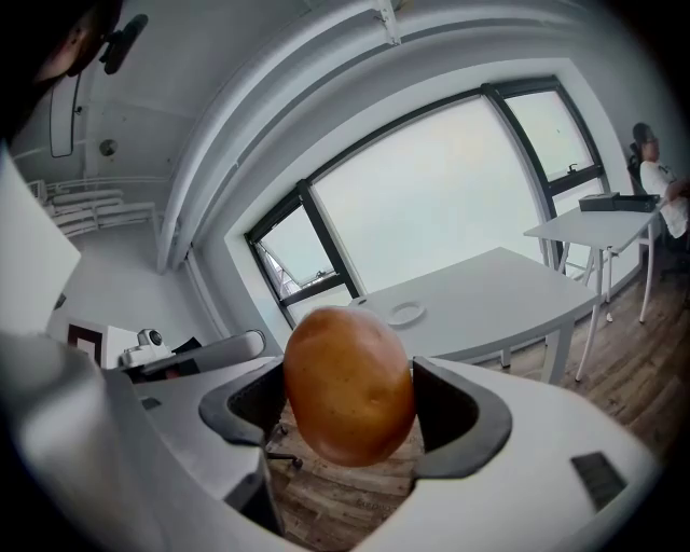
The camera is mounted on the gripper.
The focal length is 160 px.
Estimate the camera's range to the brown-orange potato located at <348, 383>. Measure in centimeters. ~6.9 centimeters
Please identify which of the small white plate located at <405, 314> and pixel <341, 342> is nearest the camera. Pixel <341, 342>
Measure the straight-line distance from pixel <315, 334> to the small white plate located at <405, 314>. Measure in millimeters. ~536 millimeters
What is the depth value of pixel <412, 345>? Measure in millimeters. ~391 millimeters
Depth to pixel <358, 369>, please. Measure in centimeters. ~7.2 centimeters
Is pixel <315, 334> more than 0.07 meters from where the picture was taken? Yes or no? Yes
